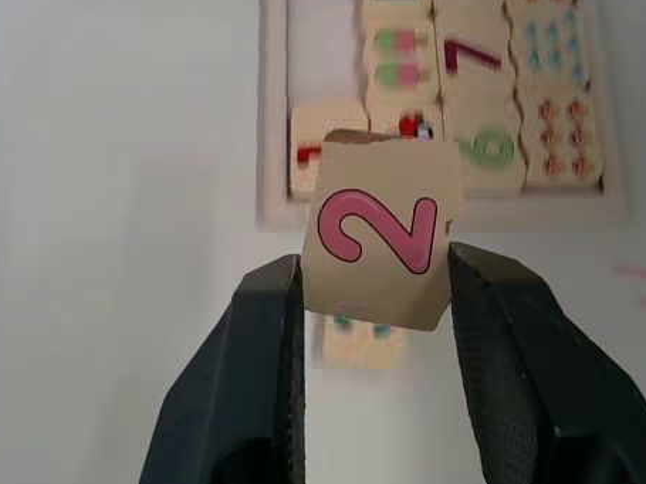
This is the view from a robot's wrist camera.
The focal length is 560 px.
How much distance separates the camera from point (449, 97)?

Somewhere near 20.4 centimetres.

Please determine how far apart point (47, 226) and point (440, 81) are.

approx 15.3 centimetres

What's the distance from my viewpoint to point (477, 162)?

Roughly 20.0 centimetres.

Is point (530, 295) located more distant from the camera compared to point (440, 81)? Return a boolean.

false

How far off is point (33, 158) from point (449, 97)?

Around 15.6 centimetres, point to point.

